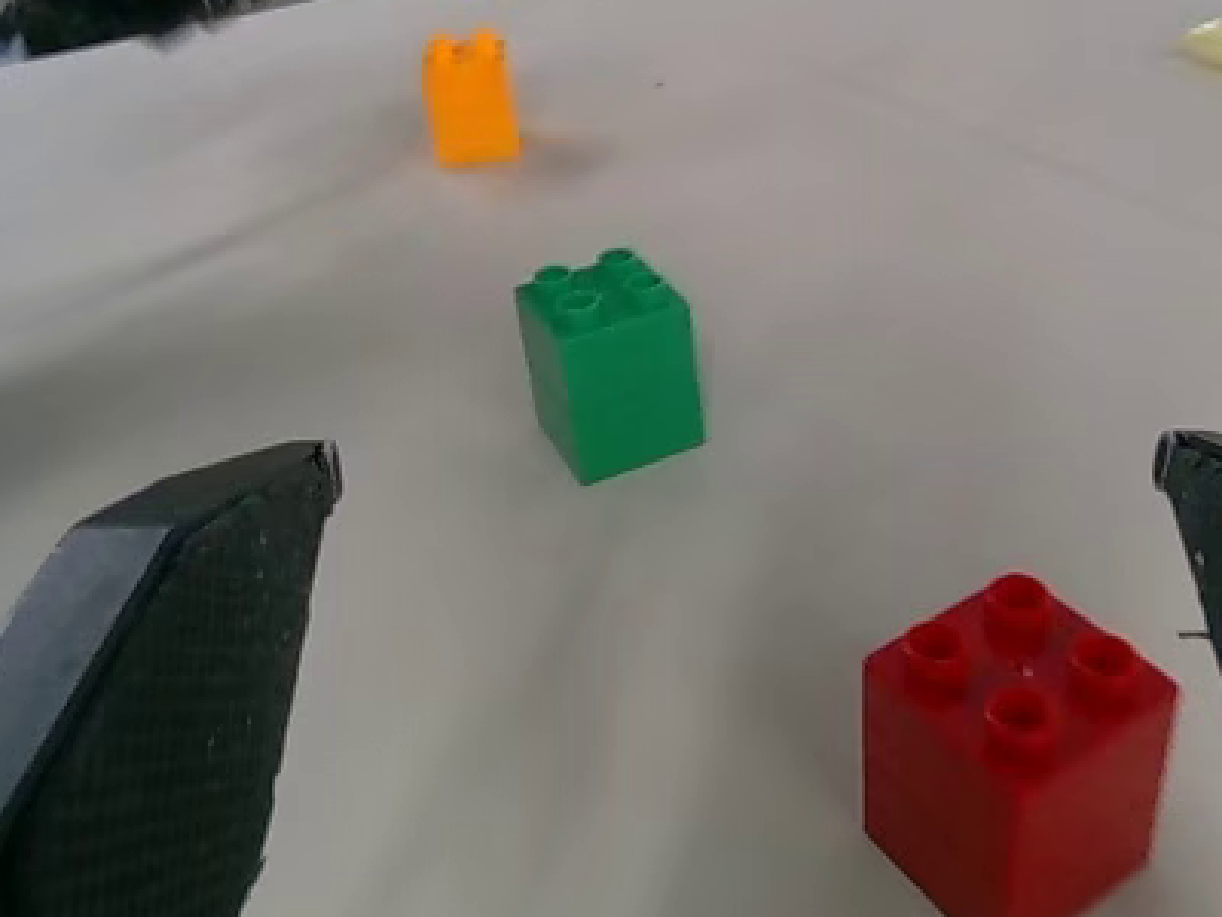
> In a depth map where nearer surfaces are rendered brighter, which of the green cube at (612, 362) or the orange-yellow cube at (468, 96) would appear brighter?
the green cube
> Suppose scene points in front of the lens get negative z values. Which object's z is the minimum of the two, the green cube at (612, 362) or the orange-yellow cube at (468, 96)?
the orange-yellow cube
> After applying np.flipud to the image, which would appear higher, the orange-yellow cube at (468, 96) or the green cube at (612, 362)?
the green cube
